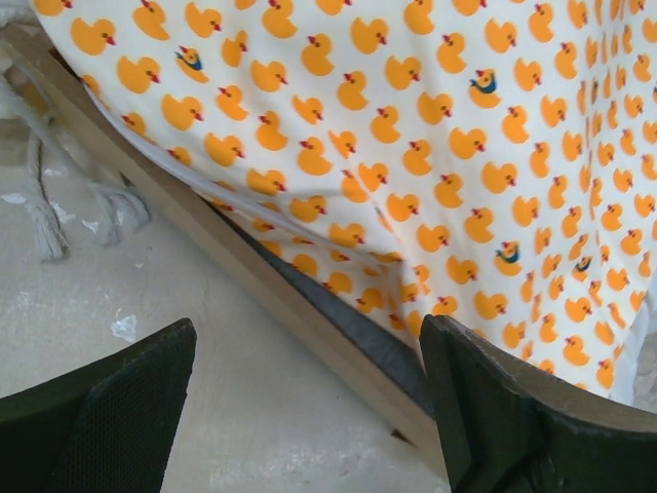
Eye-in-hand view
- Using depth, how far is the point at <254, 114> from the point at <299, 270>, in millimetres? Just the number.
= 89
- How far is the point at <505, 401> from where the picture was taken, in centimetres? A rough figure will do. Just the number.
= 8
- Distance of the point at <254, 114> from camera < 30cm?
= yep
